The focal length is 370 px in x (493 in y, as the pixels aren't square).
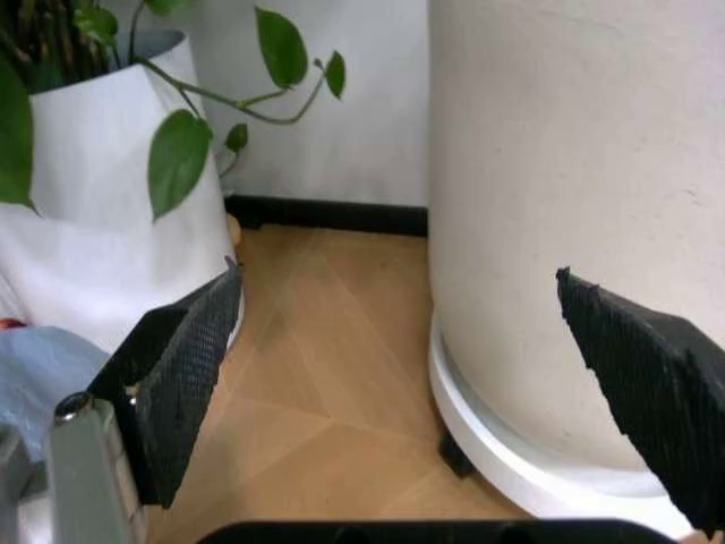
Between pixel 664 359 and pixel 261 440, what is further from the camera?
pixel 261 440

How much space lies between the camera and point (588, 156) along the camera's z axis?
254 mm

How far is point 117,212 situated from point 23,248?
13.5cm

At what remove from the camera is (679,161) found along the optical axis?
22.2 cm

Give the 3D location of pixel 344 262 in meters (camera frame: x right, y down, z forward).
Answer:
(-0.036, -0.024, 0.873)

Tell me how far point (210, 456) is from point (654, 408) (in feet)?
2.003

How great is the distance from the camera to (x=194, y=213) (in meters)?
0.567

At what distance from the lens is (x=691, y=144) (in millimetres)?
216

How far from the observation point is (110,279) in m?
0.508

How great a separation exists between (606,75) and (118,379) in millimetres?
281

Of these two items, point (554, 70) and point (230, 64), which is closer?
point (554, 70)

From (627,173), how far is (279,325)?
2.077ft

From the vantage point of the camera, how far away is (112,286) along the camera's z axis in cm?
51.4

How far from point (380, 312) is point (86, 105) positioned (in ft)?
1.746

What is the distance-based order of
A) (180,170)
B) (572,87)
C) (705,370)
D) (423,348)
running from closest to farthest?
(705,370)
(572,87)
(180,170)
(423,348)

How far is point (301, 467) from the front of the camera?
0.549m

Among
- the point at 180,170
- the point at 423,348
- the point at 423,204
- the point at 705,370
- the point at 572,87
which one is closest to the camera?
the point at 705,370

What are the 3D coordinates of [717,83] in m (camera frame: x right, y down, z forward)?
(0.197, -0.080, 0.200)

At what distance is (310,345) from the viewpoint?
28.04 inches

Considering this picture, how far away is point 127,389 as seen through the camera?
0.071m

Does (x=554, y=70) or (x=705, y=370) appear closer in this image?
(x=705, y=370)

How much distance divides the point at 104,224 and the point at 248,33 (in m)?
0.479

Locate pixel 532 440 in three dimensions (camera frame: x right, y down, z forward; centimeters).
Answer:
(19.1, 13.7, 40.2)
